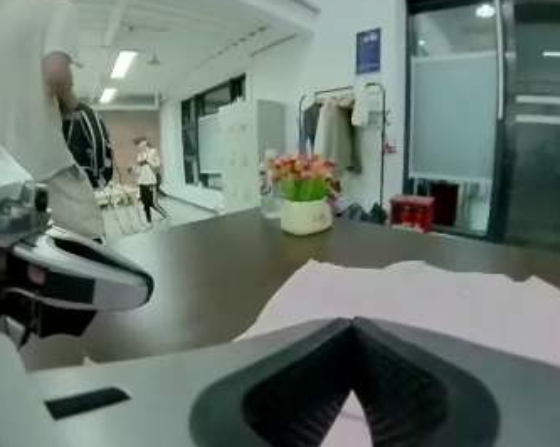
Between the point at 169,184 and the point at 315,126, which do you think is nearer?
the point at 315,126

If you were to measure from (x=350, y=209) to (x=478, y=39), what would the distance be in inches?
80.54

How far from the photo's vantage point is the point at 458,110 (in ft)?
6.047

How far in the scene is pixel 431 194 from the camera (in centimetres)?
233.3

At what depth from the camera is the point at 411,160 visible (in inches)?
93.02

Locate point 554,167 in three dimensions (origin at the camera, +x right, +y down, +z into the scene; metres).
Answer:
(2.217, -0.423, 1.278)

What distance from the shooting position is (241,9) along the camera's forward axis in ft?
6.747

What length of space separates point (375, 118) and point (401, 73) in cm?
54.2

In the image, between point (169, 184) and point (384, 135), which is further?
point (169, 184)

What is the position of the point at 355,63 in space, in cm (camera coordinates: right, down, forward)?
(70.4, -164.4, 220.4)

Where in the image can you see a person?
[19, 64]

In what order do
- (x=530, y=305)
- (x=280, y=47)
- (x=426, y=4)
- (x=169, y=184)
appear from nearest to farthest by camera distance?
(x=530, y=305)
(x=426, y=4)
(x=280, y=47)
(x=169, y=184)

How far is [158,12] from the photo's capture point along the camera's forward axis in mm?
2436

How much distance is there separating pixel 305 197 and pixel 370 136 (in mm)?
2017

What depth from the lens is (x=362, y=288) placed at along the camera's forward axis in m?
0.343

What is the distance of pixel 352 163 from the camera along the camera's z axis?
2309mm

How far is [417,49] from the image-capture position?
1973 millimetres

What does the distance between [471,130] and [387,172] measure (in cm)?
92.0
